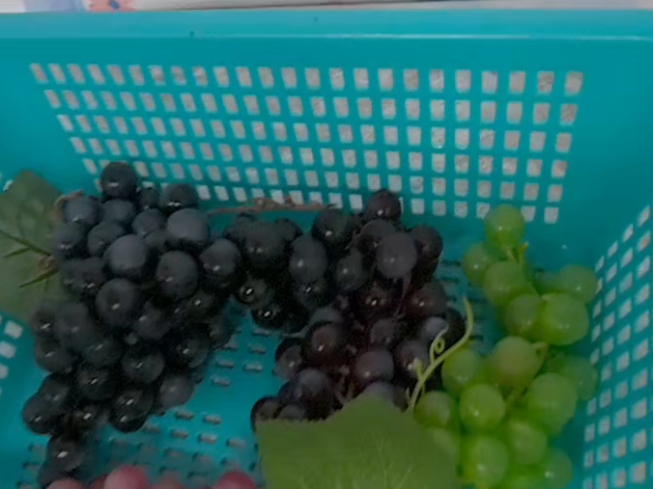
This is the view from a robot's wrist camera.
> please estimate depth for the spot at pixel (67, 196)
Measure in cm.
34.9 cm.
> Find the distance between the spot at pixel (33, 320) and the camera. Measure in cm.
31.6 cm.
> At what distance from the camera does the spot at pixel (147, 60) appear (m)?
0.290 m.
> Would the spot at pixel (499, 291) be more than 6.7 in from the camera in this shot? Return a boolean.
True
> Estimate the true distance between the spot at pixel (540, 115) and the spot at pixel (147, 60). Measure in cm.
16.4 cm.
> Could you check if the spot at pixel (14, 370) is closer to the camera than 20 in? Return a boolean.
True
